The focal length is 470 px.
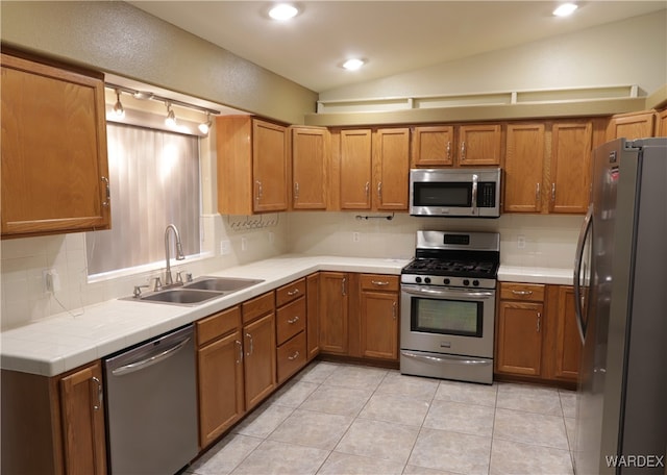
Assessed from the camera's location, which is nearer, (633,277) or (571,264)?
(633,277)

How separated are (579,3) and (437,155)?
1512mm

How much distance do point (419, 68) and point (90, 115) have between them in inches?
121

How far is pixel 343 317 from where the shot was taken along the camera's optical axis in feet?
14.0

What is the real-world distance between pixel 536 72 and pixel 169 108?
10.1 feet

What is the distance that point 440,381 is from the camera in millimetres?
3947

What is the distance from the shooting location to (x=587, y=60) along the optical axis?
3.90m

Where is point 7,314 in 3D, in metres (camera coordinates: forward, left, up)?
(2.24, 1.57, -0.37)

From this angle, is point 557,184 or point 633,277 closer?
point 633,277

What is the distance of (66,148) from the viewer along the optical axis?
2158mm

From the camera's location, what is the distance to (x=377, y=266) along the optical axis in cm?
415

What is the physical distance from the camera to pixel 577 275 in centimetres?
237

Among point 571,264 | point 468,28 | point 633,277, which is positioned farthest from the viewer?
point 571,264

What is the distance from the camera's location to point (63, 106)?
2.12 meters

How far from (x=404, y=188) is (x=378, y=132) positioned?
57cm

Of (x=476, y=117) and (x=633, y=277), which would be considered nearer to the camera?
(x=633, y=277)

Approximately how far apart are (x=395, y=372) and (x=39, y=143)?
326 centimetres

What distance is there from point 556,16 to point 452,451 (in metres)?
3.11

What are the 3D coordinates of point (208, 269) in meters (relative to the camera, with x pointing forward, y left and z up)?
(3.70, 0.99, -0.25)

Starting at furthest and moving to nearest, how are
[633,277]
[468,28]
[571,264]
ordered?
[571,264] > [468,28] > [633,277]

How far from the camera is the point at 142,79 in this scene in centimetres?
256

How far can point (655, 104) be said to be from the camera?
334 cm

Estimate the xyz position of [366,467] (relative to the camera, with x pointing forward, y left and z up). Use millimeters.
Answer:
(2709, -191, -1339)
